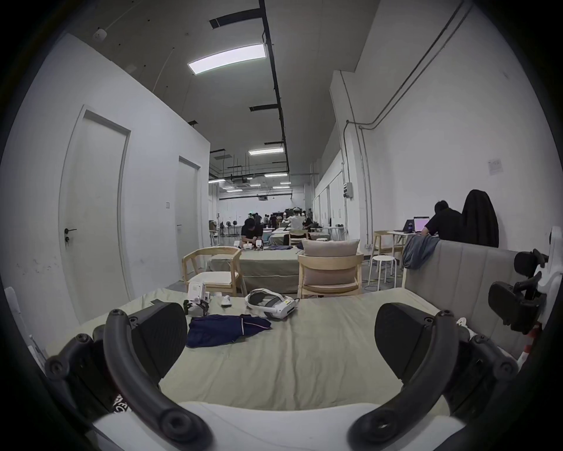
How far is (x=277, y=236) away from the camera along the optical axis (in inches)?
217.06

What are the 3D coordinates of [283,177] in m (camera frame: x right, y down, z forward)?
(0.079, -2.357, 7.846)

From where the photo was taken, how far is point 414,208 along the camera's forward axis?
2.35m

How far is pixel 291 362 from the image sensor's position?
474 millimetres

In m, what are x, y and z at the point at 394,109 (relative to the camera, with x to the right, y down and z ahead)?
(2.271, -2.361, 2.310)

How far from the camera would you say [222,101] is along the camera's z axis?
458.6 cm

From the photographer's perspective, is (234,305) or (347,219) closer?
(234,305)

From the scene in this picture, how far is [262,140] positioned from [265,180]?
222.7cm

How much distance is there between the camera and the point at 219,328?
1.990 ft

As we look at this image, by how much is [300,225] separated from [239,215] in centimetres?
365.9

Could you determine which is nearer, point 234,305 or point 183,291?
point 234,305

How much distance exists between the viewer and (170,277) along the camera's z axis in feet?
7.60

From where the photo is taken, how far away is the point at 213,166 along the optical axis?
28.706ft

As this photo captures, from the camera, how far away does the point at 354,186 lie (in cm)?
380.8

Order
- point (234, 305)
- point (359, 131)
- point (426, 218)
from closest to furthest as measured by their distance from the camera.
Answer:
1. point (234, 305)
2. point (426, 218)
3. point (359, 131)

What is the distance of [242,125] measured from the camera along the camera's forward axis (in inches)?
250.79

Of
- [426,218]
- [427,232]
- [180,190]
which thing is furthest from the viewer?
[180,190]

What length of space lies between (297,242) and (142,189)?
13.167 ft

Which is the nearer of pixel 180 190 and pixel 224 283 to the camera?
pixel 224 283

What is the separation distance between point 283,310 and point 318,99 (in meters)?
6.57

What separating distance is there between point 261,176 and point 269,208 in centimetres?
160.9

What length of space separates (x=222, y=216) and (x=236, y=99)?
5.14m

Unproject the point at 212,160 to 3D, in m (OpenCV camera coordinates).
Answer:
(-4.047, -3.826, 8.747)
